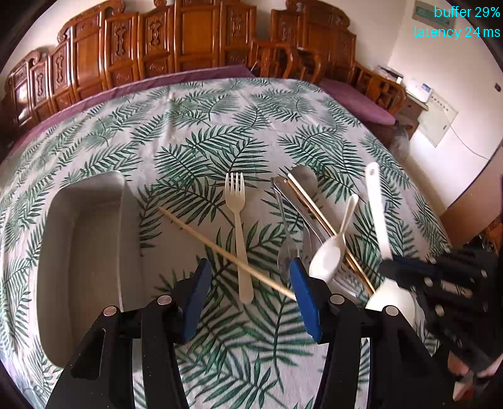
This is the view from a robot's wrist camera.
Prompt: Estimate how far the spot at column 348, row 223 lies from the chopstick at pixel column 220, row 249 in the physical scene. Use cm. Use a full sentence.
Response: The chopstick at pixel column 220, row 249 and the spot at column 348, row 223 sit about 16.1 centimetres from each other.

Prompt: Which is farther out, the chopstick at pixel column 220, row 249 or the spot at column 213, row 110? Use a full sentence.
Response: For the chopstick at pixel column 220, row 249 versus the spot at column 213, row 110, the deeper object is the spot at column 213, row 110.

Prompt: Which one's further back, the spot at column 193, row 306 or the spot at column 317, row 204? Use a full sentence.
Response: Looking at the spot at column 193, row 306 and the spot at column 317, row 204, the one further back is the spot at column 317, row 204.

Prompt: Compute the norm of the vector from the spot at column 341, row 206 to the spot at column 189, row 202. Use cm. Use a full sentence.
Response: The distance separating the spot at column 341, row 206 and the spot at column 189, row 202 is roughly 20.9 centimetres.

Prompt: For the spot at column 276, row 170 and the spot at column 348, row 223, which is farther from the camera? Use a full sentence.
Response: Comparing the spot at column 348, row 223 and the spot at column 276, row 170, the more distant object is the spot at column 276, row 170.

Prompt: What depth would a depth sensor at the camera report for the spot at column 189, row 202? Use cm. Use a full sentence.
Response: The estimated depth of the spot at column 189, row 202 from the camera is 23.1 centimetres.

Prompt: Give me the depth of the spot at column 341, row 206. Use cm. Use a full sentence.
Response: The spot at column 341, row 206 appears at a camera distance of 25.8 centimetres.

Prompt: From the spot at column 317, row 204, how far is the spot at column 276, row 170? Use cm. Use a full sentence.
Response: The estimated distance from the spot at column 276, row 170 to the spot at column 317, row 204 is 7.7 centimetres.

